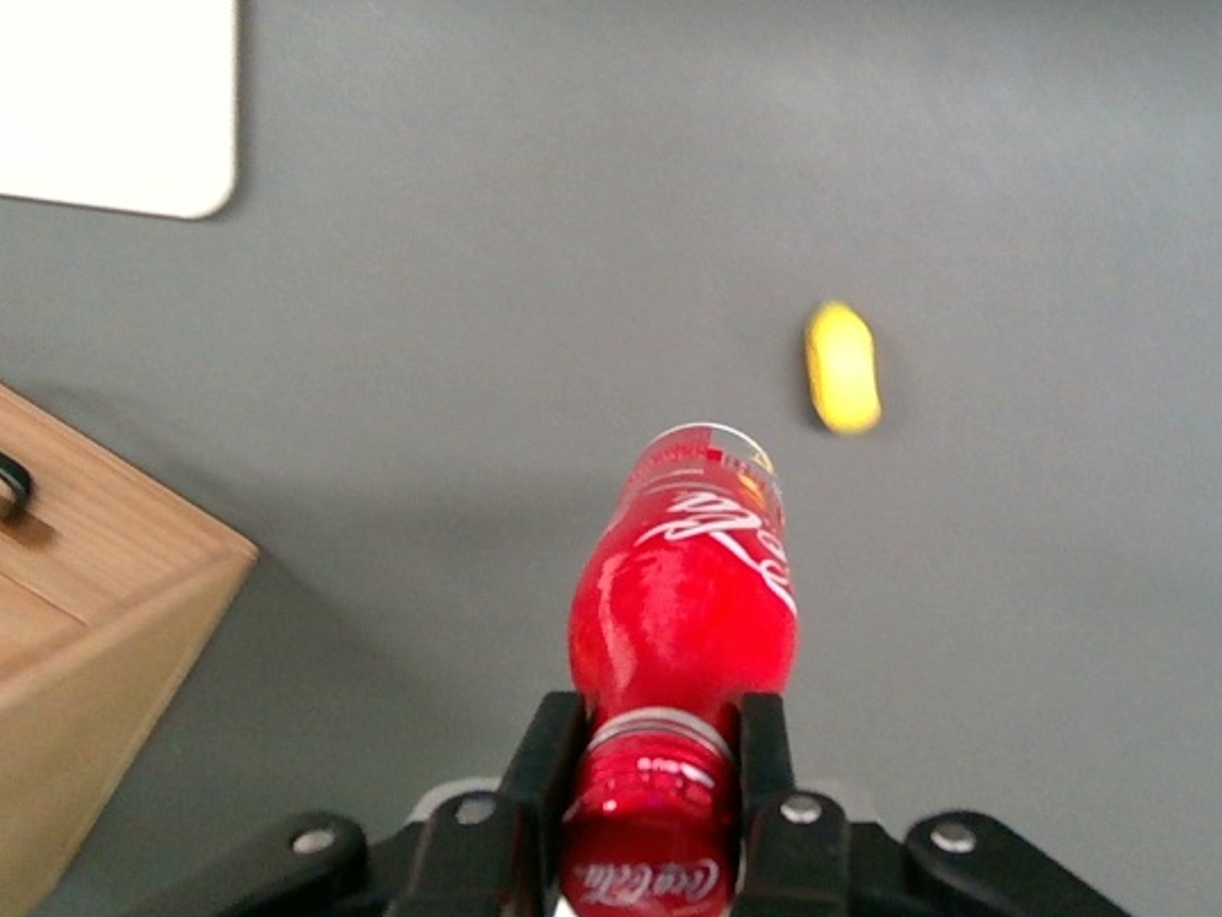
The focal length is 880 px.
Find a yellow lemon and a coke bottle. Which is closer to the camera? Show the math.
Yellow lemon: pixel (840, 367), depth ≈ 59.6 cm
Coke bottle: pixel (681, 604), depth ≈ 16.0 cm
Compare the depths: 16.0 < 59.6
Closer: coke bottle
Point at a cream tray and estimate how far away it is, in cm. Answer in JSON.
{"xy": [96, 46], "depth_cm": 58.9}
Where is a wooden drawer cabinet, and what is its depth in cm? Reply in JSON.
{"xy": [60, 670], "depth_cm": 46.7}
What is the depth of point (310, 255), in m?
0.62
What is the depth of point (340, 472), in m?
0.65
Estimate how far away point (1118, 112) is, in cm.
60.3
